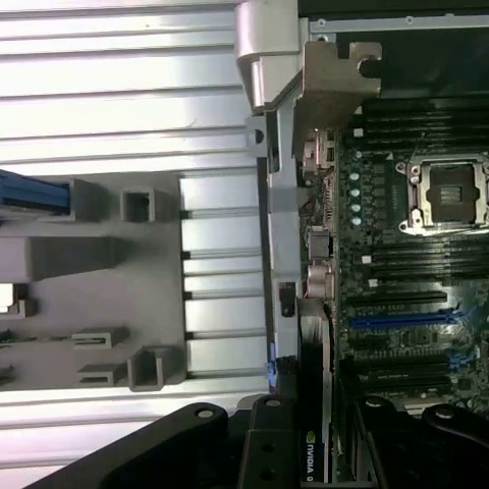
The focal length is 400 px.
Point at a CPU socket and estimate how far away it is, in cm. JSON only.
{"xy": [452, 187], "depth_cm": 37.4}
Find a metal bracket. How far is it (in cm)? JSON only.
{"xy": [334, 87], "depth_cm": 12.0}
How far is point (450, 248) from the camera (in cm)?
37.6
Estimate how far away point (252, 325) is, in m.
0.396
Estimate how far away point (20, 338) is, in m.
0.385
